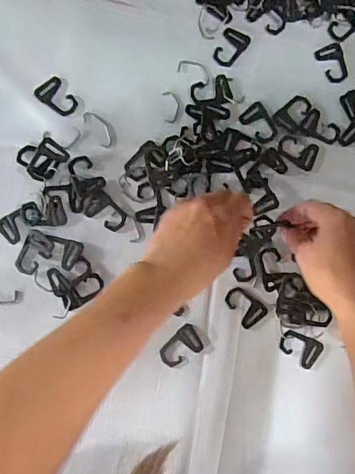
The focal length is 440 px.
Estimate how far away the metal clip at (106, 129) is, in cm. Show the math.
Opposite edges: (86, 111), (112, 146)
Actual span ≈ 4.5 cm
Span in pixels = sqrt((112 - 86)^2 + (146 - 111)^2) = 44 px
Depth = focal length * actual span / span in pixels = 440 * 4.5 / 44 = 45.0 cm
